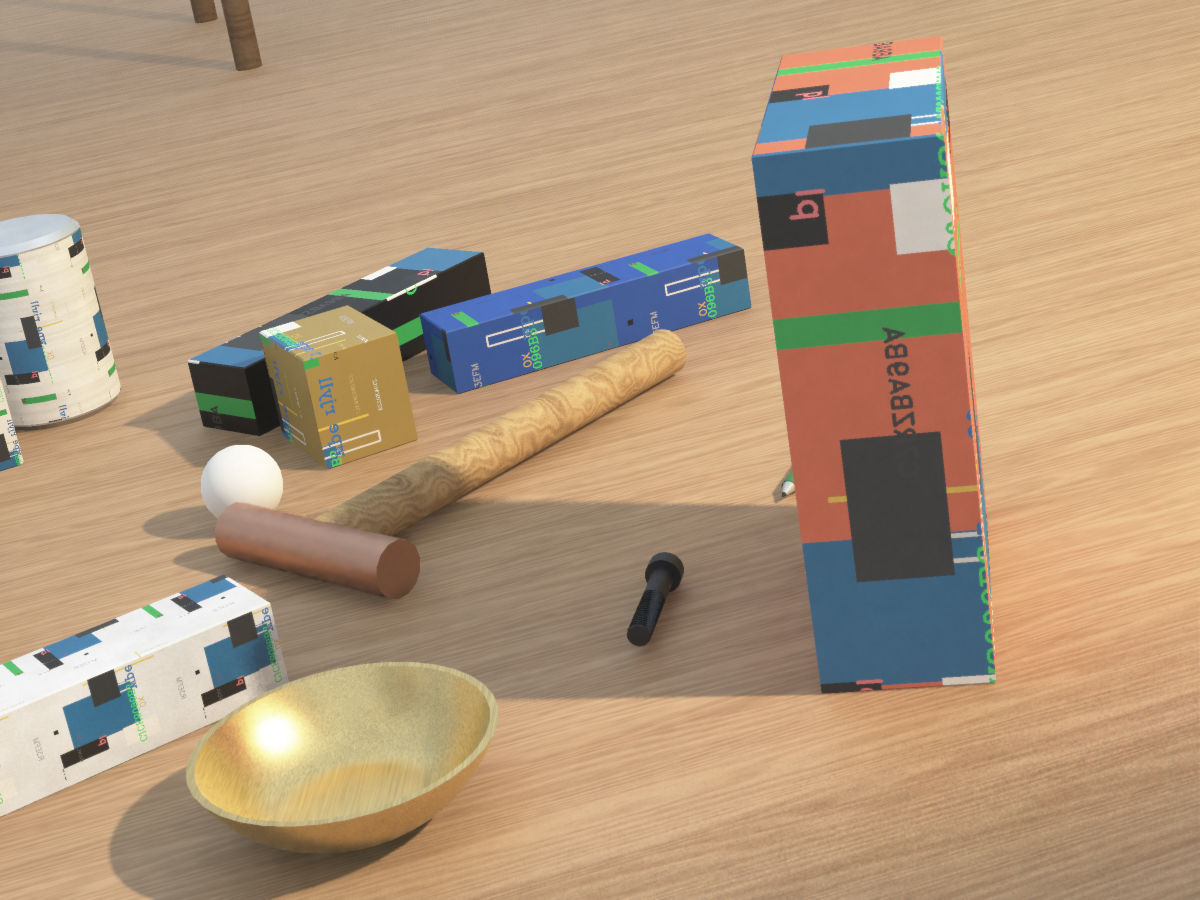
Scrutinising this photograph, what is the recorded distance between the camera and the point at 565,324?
45.99 inches

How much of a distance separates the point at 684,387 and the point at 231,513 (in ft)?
0.862

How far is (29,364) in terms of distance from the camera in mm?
1191

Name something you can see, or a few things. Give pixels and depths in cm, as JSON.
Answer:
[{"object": "box", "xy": [877, 365], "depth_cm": 72.9}, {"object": "bolt", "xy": [654, 595], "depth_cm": 85.7}]

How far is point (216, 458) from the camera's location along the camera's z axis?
1.011 meters

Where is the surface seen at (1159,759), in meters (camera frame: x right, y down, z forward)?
(0.189, 0.105, 0.707)

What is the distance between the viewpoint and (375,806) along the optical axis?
29.56 inches

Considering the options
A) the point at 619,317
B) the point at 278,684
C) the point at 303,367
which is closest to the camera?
the point at 278,684

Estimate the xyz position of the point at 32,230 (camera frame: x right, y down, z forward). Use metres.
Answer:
(-0.324, -0.125, 1.194)

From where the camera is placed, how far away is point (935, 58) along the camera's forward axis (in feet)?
2.620

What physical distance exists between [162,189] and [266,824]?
1117 mm

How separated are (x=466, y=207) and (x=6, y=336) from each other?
0.432 m

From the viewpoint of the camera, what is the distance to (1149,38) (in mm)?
1686

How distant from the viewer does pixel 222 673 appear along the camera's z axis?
83.5cm

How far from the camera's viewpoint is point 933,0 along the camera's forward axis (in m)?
1.965

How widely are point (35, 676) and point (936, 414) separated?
359 mm

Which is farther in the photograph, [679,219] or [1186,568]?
[679,219]

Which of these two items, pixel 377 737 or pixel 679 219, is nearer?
pixel 377 737
